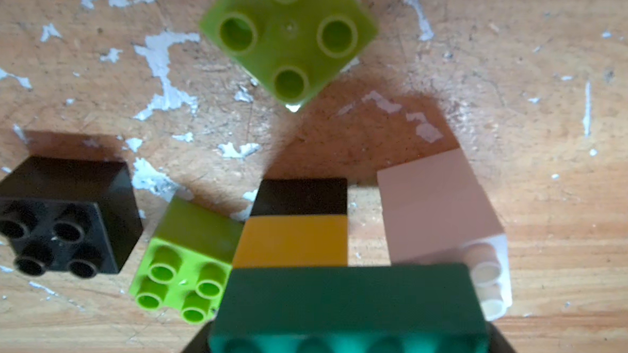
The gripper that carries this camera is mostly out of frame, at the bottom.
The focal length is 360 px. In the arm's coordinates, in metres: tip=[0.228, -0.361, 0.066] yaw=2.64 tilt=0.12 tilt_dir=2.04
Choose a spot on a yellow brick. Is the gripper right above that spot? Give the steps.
Yellow brick: at (281, 240)
Spot straight below the gripper: (346, 339)
Offset right in the picture: about -0.017 m
Offset up in the picture: about 0.014 m
Picture right, in the arm's axes = (cos(yaw), sin(yaw)) = (cos(2.64), sin(2.64)) = (-0.877, 0.481)
Picture up, in the arm's axes = (-sin(yaw), cos(yaw)) = (-0.481, -0.877)
Move = offset right * picture right + offset up * picture up = -0.017 * (-0.877, 0.481) + 0.014 * (-0.481, -0.877) = (0.008, -0.020) m
Goal = tip + move = (0.228, -0.361) + (0.008, -0.020) = (0.236, -0.381) m
Length of the move = sqrt(0.008^2 + (-0.020)^2) = 0.022 m
Lined up (within 0.02 m)? 0.022 >= 0.02, so no
